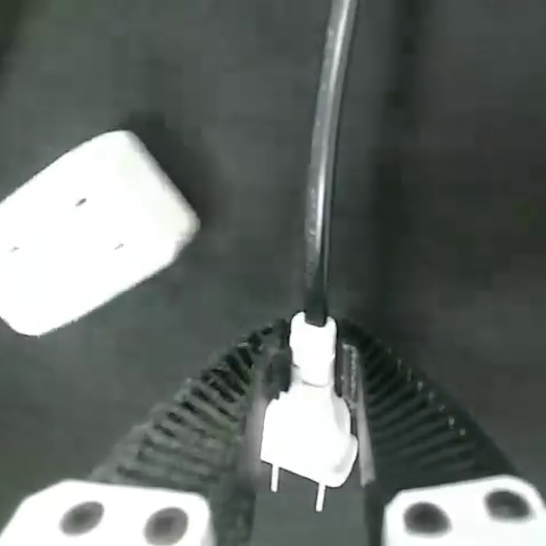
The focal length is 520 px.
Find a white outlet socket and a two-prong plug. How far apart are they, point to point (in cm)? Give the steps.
White outlet socket: at (80, 228), depth ~ 11.9 cm
Two-prong plug: at (309, 430), depth ~ 12.8 cm
Difference in the image plane ~ 7.2 cm
Depth difference = 12.8 - 11.9 = 0.9 cm
Distance = sqrt(difference in the image plane**2 + depth difference**2) = sqrt(7.2**2 + 0.9**2) = 7.3 cm
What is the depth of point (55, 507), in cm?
7.4
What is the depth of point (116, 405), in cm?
16.4
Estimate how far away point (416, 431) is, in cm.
9.3
